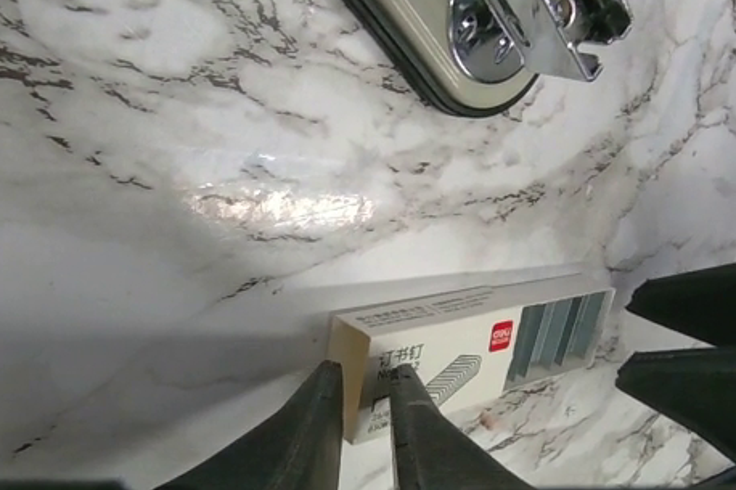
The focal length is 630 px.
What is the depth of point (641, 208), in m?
0.221
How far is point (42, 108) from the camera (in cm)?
10.0
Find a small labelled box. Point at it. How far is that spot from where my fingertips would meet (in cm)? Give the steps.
Where the fingertips would meet: pixel (366, 378), depth ≈ 14.9 cm
Small labelled box: pixel (479, 343), depth ≈ 16.8 cm
Ahead = object depth − fingertip depth = 16.8 − 14.9 = 1.9 cm
Right of the fingertips ≈ 2.9 cm
Down from the fingertips ≈ -0.7 cm
Distance = √(ahead² + right² + down²) = √(1.9² + 2.9² + (-0.7)²) = 3.5 cm
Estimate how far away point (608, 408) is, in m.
0.273
